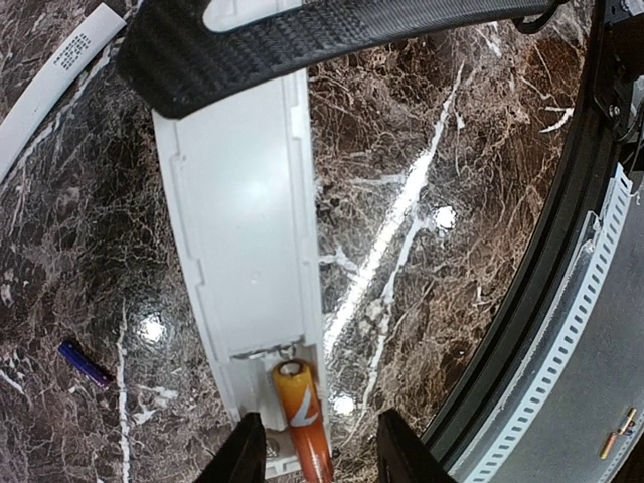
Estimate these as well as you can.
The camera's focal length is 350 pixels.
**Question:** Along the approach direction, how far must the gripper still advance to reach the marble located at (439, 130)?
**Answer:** 162 mm

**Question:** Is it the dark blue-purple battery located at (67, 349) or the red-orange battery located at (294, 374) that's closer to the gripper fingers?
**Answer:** the red-orange battery

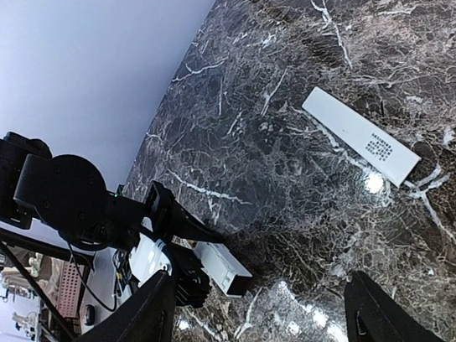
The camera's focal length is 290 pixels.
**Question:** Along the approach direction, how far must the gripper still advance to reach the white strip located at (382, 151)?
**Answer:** 134 mm

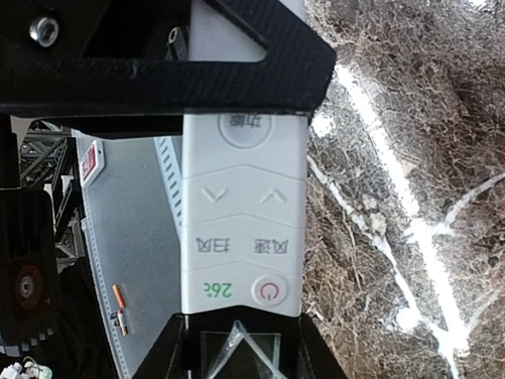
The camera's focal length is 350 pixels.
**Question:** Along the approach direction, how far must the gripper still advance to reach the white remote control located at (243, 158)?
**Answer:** 6 mm

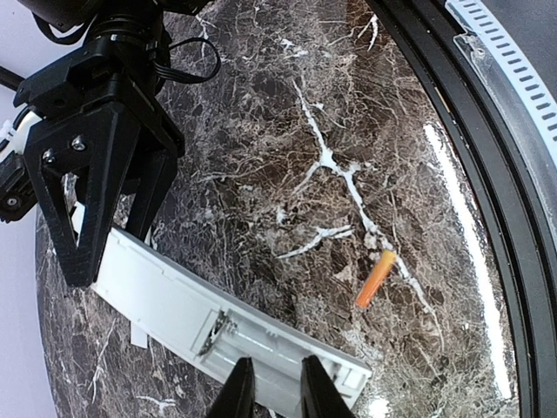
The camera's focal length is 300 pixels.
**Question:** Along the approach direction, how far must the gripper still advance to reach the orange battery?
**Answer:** 112 mm

